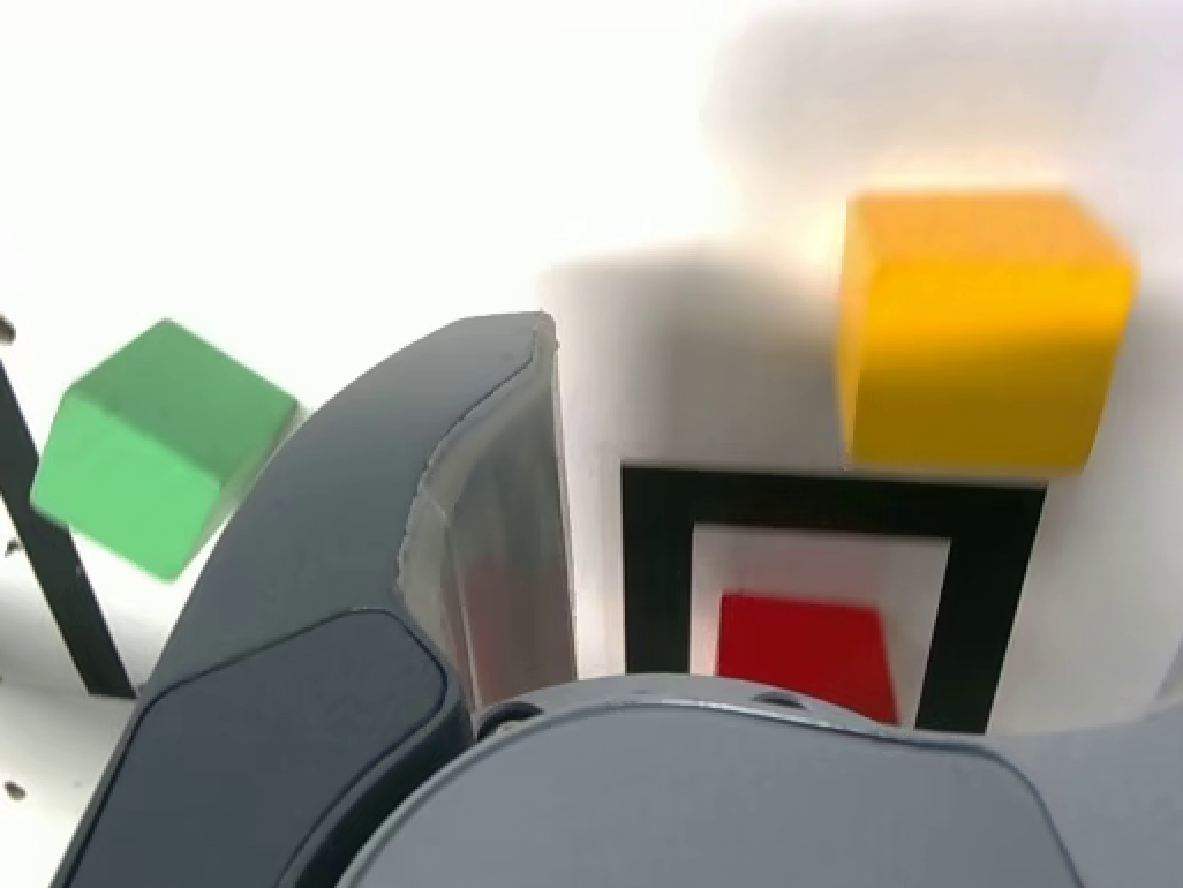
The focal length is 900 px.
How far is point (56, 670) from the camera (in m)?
0.309
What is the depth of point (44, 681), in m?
0.314
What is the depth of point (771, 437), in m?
0.211
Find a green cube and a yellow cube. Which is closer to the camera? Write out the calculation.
Green cube: at (169, 427), depth ≈ 20.2 cm
Yellow cube: at (983, 310), depth ≈ 14.8 cm
Compare the depths: 14.8 < 20.2
Closer to the camera: yellow cube
